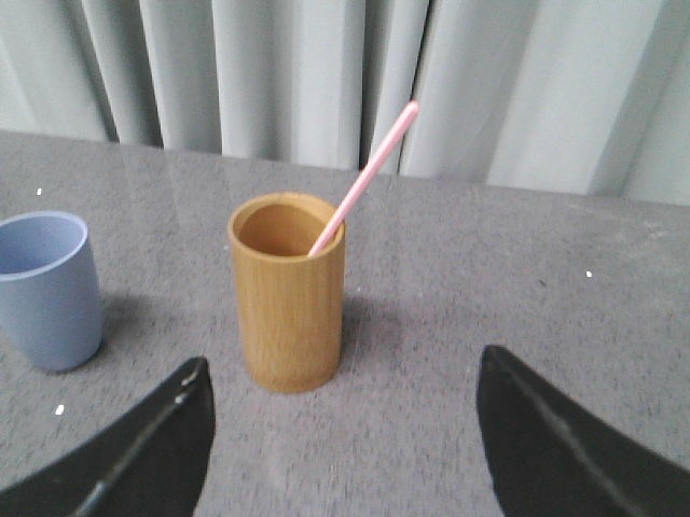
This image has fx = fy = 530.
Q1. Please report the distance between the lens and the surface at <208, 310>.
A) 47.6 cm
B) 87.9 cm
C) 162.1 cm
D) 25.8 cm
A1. A)

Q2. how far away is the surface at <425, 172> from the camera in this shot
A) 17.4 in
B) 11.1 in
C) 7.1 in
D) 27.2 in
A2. D)

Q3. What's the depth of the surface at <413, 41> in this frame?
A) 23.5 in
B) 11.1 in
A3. A)

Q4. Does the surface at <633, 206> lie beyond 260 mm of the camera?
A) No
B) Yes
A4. B)

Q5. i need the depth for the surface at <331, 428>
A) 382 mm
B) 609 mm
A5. A)

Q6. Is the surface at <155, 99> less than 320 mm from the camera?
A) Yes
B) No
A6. B)

